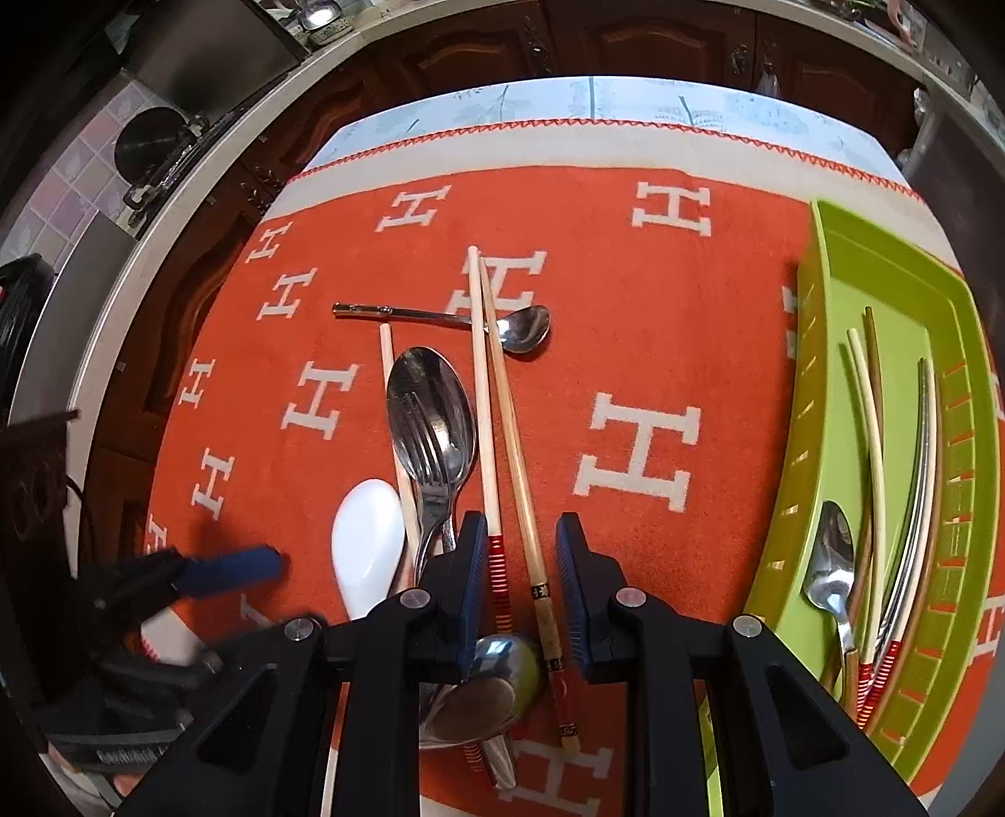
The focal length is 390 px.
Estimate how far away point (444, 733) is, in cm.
10.0
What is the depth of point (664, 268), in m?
0.175
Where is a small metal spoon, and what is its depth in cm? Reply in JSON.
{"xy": [525, 327], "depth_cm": 17.3}
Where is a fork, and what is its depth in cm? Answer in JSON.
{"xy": [433, 490], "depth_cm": 15.8}
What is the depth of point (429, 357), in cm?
16.2
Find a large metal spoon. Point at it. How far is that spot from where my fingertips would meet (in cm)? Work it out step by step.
Where the fingertips would meet: pixel (523, 538), depth: about 12.9 cm
Large metal spoon: pixel (431, 403), depth: about 16.1 cm
Forward = object depth - fingertip depth = 16.1 - 12.9 = 3.2 cm
Right of the fingertips: about -3.9 cm
Down from the fingertips: about -4.9 cm
Straight-line distance = sqrt(forward^2 + right^2 + down^2) = sqrt(3.2^2 + (-3.9)^2 + (-4.9)^2) = 7.0 cm
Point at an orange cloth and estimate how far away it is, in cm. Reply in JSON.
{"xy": [629, 296], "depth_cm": 17.5}
